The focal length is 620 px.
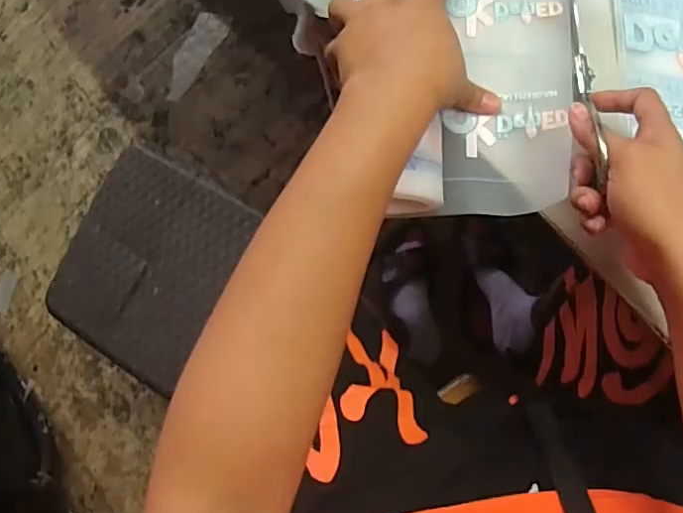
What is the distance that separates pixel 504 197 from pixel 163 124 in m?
1.10

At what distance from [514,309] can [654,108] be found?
718 millimetres

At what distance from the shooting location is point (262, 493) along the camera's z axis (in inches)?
10.88

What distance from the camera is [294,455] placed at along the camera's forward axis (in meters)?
0.29

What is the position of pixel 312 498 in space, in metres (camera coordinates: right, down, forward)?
(-0.033, 0.225, 0.548)

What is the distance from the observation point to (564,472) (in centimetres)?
46.4

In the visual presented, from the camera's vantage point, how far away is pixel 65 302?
80.8cm

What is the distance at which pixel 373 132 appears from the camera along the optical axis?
0.31 m

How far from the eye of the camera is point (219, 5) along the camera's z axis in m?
1.39

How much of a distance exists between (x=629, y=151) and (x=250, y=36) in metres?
1.23

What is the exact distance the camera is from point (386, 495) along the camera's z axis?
51.5 centimetres

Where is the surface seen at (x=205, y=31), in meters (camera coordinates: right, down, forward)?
(-0.341, -0.531, 1.376)

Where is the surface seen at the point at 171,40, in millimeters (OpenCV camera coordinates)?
(-432, -526, 1403)

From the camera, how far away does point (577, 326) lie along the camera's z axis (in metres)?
0.59

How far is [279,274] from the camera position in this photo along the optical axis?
0.954ft
